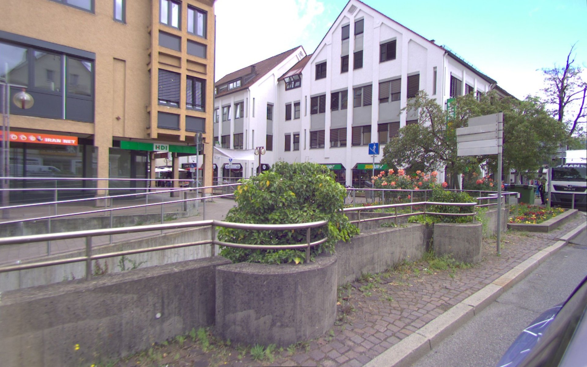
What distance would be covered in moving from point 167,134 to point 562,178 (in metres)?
21.6

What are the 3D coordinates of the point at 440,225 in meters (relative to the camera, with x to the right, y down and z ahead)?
(2.66, 0.77, 5.37)

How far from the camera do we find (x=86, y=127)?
12.6 meters

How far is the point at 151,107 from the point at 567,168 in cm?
2297

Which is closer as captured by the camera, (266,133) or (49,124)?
(49,124)

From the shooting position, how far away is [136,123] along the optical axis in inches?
541

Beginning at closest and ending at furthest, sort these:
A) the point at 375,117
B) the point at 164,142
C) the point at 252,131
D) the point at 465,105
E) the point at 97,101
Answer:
the point at 97,101 → the point at 465,105 → the point at 164,142 → the point at 375,117 → the point at 252,131

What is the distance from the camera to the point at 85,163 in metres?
14.6

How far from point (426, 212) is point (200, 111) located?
1179 cm

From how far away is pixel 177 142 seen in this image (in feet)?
53.1

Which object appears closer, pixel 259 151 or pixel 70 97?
pixel 70 97

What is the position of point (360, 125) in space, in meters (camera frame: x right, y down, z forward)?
(6.26, -4.59, 26.58)

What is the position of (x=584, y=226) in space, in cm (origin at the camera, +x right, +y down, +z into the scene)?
(950, 145, 978)

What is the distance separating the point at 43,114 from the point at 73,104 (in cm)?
107

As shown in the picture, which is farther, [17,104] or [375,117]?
[375,117]

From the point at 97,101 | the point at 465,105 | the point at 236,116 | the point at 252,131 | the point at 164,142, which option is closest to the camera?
the point at 97,101

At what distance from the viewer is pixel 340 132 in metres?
28.1

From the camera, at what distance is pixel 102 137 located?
12.9 m

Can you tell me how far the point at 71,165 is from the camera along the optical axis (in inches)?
562

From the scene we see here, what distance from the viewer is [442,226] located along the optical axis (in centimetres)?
536

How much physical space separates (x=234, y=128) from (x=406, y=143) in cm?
2182

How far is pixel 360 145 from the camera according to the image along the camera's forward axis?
87.0ft

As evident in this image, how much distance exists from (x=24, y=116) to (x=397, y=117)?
22.6 m
